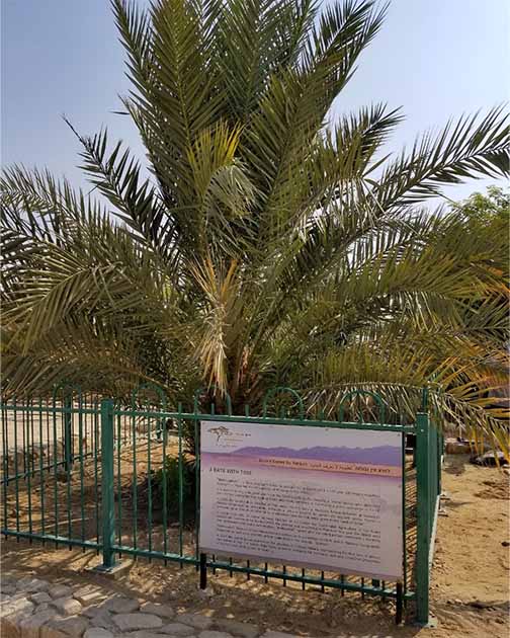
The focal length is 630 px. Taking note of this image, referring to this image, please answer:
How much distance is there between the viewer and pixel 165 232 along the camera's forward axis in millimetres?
6523

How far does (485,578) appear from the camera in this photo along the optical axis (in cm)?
496

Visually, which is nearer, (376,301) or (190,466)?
(376,301)

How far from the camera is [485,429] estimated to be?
15.2 feet

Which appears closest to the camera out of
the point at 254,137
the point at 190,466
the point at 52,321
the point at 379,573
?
the point at 379,573

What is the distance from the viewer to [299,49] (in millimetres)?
6500

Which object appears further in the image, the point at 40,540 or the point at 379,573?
the point at 40,540

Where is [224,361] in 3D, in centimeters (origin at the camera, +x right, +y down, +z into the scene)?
(-29, 39, 590)

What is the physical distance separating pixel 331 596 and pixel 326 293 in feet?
8.59

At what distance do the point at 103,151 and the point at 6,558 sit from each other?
4.13 metres

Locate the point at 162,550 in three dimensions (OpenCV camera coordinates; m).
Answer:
(-0.78, 1.95, 5.31)

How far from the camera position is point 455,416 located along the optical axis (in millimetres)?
4809

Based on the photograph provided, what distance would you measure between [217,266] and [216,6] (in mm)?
2575

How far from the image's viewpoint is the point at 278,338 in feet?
21.2

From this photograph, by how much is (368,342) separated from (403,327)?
36 cm

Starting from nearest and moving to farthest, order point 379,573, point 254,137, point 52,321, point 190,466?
1. point 379,573
2. point 52,321
3. point 254,137
4. point 190,466

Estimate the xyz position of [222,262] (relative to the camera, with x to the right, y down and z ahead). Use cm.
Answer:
(-31, -53, 592)

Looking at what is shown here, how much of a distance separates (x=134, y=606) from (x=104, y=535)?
0.78m

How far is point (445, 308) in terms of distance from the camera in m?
5.16

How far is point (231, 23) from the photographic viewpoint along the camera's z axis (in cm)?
605

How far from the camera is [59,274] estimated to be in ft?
16.9

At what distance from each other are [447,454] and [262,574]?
275 inches

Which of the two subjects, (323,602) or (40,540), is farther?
(40,540)
